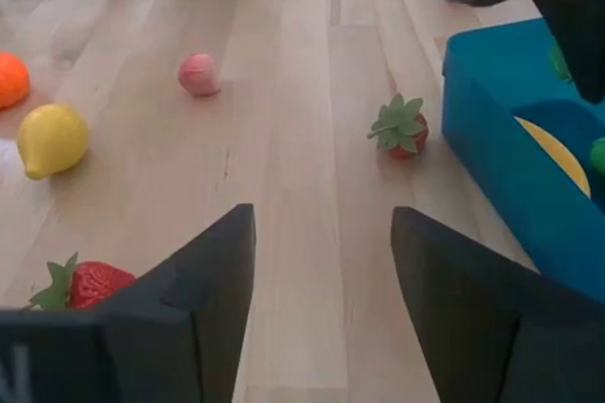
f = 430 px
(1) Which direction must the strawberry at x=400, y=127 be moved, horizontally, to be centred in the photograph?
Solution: Left
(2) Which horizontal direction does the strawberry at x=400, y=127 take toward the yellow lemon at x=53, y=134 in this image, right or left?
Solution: Left
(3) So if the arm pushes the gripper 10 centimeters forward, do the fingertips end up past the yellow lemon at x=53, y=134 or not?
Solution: No
